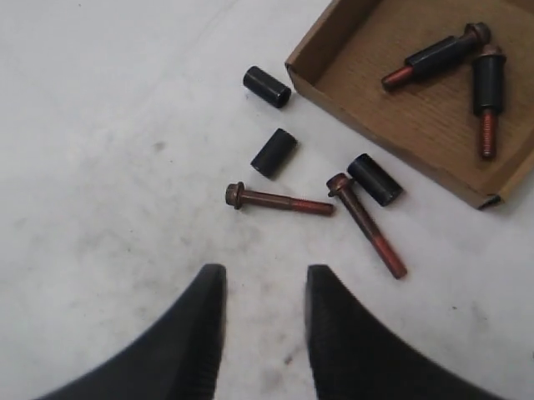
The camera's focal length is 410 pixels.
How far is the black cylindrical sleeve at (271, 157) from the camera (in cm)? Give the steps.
Actual size ≈ 3.3 cm
Edges: (260, 172), (290, 134)
Size in the image = √((290 - 260)² + (172 - 134)²) = 48 px
Distance = focal length × actual size / size in the image = 410 × 3.3 / 48 = 28.2 cm
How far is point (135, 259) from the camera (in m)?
0.302
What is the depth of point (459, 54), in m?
0.264
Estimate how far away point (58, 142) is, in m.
0.344
